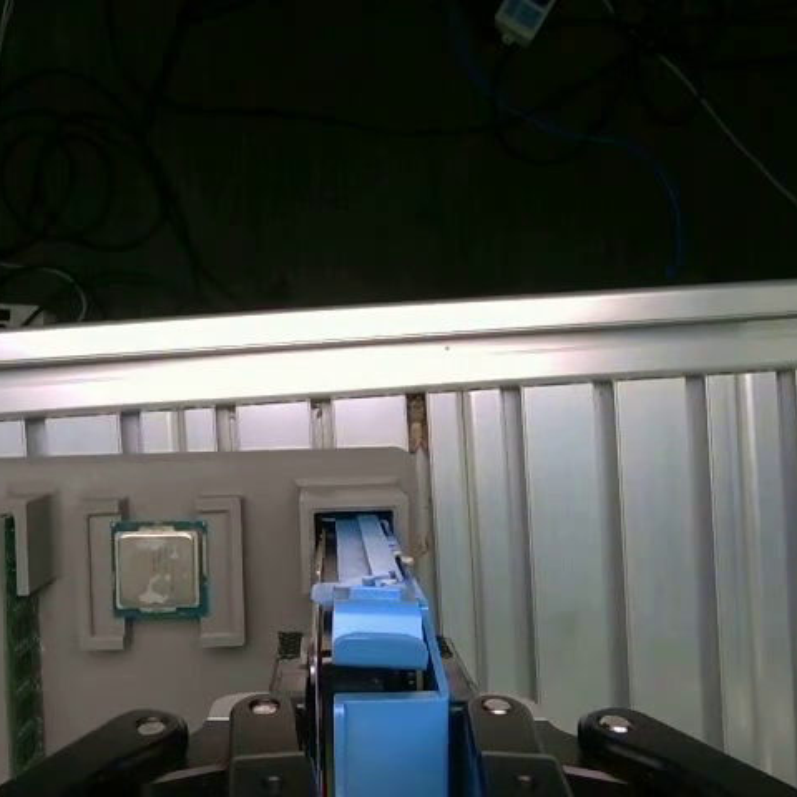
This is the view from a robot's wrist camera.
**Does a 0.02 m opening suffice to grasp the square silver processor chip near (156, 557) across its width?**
no

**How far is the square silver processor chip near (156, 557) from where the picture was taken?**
Measured from the camera, the square silver processor chip near (156, 557) is 0.254 m away.

